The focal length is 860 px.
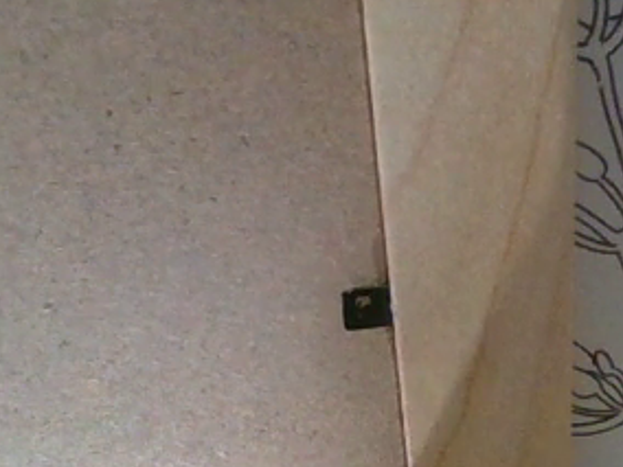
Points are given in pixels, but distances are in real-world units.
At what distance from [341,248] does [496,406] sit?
0.075ft

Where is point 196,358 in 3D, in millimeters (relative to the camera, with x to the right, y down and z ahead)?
(-12, 14, 99)

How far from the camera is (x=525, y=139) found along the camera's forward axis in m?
0.075

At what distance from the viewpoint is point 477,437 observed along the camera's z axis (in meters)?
0.086

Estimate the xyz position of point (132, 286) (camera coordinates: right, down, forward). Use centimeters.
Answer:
(-1.9, 0.6, 9.7)

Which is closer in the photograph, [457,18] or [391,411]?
[457,18]

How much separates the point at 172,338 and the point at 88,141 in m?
0.023

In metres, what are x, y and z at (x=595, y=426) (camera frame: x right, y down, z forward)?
(0.031, 0.021, 0.089)

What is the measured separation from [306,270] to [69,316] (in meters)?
0.028

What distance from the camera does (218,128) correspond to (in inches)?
3.43

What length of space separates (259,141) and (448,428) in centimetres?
3.4

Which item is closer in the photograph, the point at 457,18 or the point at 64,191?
the point at 457,18

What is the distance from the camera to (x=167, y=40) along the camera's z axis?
0.085 m

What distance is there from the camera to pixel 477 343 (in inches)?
3.24

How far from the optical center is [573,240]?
7.8 centimetres

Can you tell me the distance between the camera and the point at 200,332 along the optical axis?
9.8 centimetres

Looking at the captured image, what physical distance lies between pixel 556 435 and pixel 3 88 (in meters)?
0.065

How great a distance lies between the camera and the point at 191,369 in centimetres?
10.0

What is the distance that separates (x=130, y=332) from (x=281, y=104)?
0.106ft

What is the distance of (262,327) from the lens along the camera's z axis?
0.096 meters
